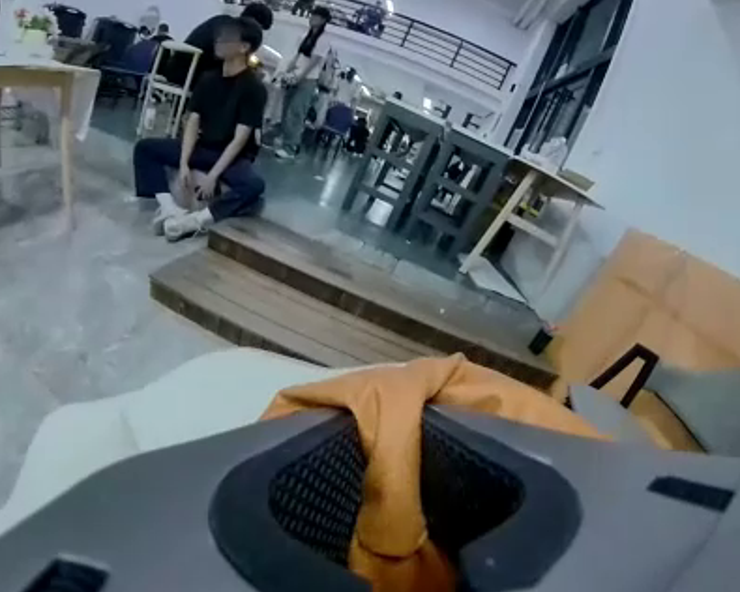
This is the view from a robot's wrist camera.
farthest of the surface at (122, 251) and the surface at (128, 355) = surface at (122, 251)
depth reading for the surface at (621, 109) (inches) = 54.2
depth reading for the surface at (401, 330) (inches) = 47.5
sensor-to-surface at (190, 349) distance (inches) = 33.5
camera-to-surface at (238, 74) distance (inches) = 44.5
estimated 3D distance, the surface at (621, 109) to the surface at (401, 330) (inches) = 90.3
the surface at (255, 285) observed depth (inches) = 43.6
